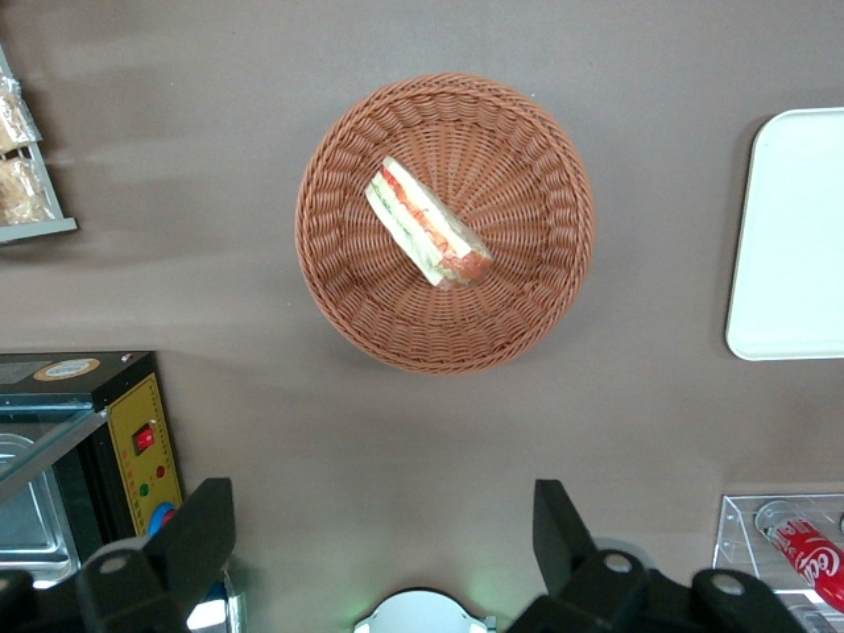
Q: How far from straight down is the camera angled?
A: Approximately 17°
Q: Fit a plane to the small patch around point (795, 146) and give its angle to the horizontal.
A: Approximately 0°
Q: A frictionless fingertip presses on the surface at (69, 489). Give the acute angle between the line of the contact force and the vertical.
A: Approximately 10°
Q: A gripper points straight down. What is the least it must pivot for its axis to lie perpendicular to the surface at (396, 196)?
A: Approximately 45°
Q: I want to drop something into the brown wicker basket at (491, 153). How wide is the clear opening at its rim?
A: Approximately 27 cm
